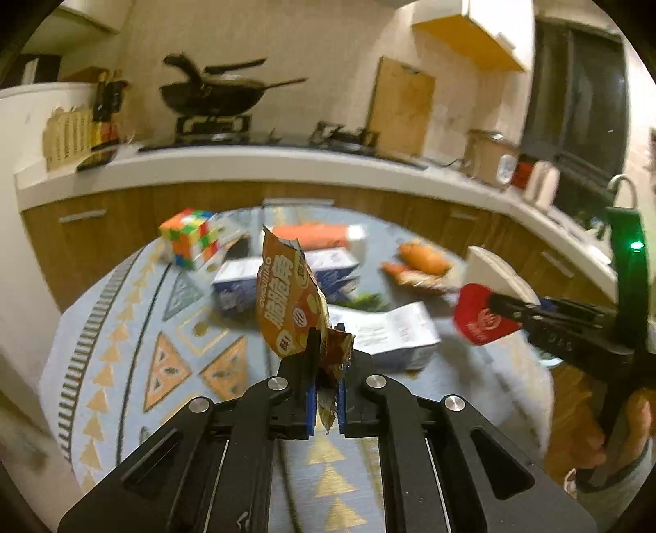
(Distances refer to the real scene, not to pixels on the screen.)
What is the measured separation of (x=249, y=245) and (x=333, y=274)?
0.16 meters

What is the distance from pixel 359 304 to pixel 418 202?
0.45 meters

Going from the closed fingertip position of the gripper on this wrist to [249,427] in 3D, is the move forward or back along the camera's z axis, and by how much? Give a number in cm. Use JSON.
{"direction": "back", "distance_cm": 7.4}

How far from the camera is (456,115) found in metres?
1.03

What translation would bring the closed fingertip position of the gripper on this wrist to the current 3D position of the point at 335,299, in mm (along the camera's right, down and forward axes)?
(7, -9, 100)

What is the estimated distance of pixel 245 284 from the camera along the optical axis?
0.21 meters

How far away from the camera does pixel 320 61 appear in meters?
0.75

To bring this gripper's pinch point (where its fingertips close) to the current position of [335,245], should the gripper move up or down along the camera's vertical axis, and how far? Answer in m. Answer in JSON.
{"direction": "up", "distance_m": 0.063}

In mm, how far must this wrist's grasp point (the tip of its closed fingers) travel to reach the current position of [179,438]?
91

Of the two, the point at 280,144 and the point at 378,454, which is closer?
the point at 378,454

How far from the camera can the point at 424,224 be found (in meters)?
0.65

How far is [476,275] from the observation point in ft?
0.69

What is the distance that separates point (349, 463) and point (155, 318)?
0.23 m

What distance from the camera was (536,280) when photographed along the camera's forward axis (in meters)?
0.64

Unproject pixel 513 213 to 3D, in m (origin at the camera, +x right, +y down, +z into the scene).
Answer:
(0.655, -0.208, 0.701)

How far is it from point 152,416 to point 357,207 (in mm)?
525

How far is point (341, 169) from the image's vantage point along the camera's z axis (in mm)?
471

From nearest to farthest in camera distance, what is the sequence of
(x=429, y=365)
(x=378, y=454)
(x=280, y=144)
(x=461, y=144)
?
(x=378, y=454)
(x=429, y=365)
(x=280, y=144)
(x=461, y=144)

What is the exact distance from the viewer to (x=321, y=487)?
126 millimetres

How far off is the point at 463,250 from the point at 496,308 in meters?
0.68

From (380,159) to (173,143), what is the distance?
49.3 centimetres

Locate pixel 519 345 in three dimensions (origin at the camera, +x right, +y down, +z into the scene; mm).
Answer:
(260, 100, 259)

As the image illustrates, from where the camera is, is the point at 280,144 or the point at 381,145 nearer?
the point at 280,144

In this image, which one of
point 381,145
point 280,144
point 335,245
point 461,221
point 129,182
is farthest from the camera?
point 381,145

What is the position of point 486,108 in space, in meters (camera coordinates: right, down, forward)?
(0.867, -0.895, 0.961)

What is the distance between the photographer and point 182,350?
0.647 ft

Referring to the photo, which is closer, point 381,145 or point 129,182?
point 129,182
